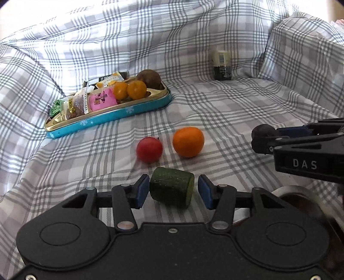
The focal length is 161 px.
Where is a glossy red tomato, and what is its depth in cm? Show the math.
Pixel: (149, 150)
Endpoints: (147, 163), (151, 136)
Span in pixels = √((151 − 147)² + (163 − 136)²) = 27 px
Physical span ≈ 3.5 cm
Depth = focal length × physical span ÷ span in pixels = 161 × 3.5 ÷ 27 = 20.9 cm
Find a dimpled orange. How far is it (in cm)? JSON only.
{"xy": [188, 141], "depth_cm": 19.3}
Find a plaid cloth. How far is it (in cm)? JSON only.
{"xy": [225, 112], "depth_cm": 29.5}
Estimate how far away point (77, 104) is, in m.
0.280
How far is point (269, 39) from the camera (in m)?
0.379
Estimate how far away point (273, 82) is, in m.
0.395
